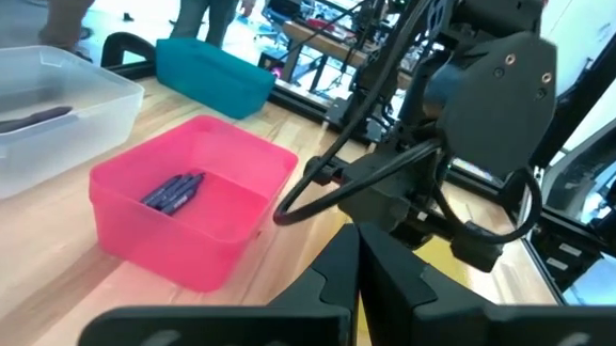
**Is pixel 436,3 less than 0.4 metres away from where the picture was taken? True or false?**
True.

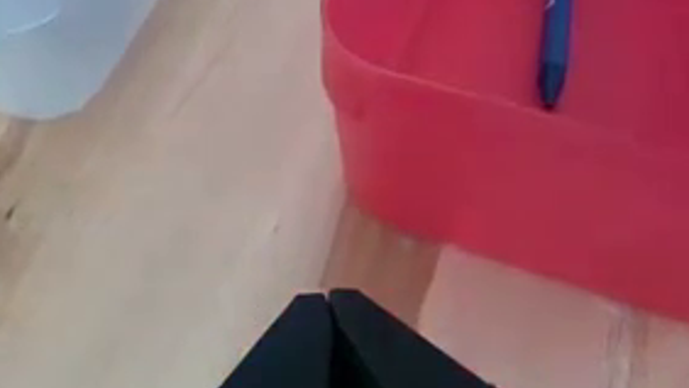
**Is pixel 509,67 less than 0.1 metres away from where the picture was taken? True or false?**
False.

